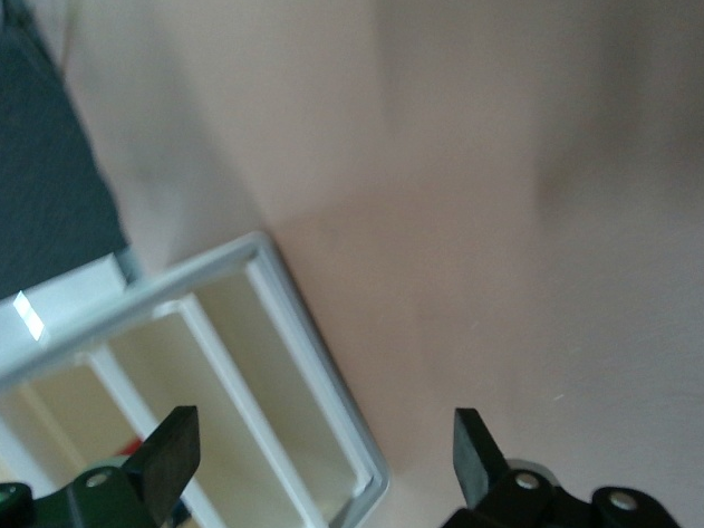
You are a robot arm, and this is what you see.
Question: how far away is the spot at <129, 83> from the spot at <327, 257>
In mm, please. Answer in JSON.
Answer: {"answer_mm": 298}

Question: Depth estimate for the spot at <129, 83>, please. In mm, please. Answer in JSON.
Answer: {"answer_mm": 444}

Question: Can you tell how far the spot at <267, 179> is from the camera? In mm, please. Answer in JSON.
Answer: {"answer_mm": 343}

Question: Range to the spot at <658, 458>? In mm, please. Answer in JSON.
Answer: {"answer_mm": 210}

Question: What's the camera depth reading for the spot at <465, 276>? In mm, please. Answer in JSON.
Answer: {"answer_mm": 245}

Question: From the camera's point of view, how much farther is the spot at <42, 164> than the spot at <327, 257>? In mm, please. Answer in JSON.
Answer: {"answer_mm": 290}

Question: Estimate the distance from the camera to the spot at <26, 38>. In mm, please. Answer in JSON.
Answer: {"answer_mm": 563}

